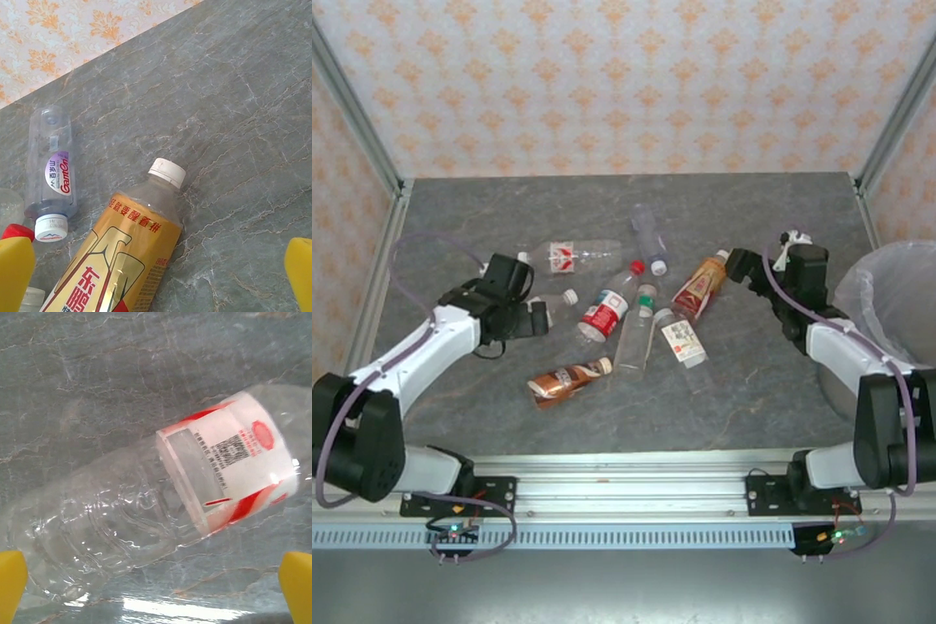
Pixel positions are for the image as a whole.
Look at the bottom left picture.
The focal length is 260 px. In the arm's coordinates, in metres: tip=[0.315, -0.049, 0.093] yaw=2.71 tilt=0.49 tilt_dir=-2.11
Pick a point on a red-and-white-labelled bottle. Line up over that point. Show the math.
Red-and-white-labelled bottle: pixel (230, 468)
Where the gripper would land: (146, 523)
Error right in the picture ≈ 0.036 m
Error up in the picture ≈ 0.035 m
Picture right, in the arm's axes = (cos(yaw), sin(yaw)) = (cos(2.71), sin(2.71)) = (-0.908, 0.418)
Picture up, in the arm's axes = (-sin(yaw), cos(yaw)) = (-0.418, -0.908)
Move = error right × picture right + error up × picture up = 0.036 × (-0.908, 0.418) + 0.035 × (-0.418, -0.908) = (-0.047, -0.017) m
Target = tip + move = (0.315, -0.049) + (-0.047, -0.017) = (0.268, -0.066) m
Distance to move = √((-0.047)² + (-0.017)²) = 0.050 m
Lined up before the move (within 0.02 m)? 0.050 ≥ 0.02, so no
